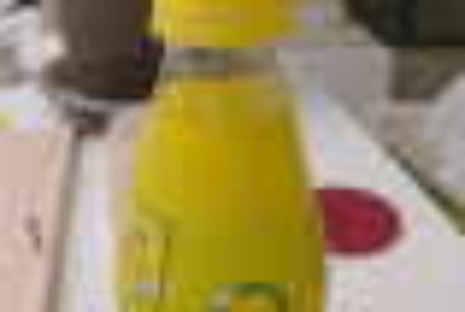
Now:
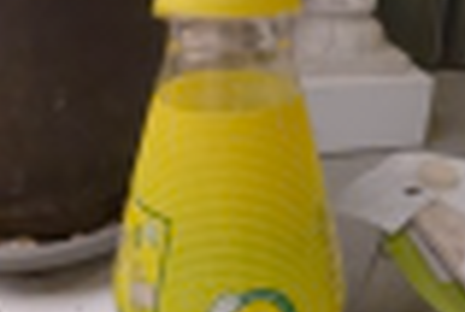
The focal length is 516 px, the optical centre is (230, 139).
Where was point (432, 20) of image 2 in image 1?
[391, 0]
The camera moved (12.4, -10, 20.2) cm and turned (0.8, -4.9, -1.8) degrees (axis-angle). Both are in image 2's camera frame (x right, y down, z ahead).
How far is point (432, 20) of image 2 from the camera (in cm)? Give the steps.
Match in image 1: (391, 0)
Lens distortion: too large to triangulate
Estimated depth ≈ 293.7 cm
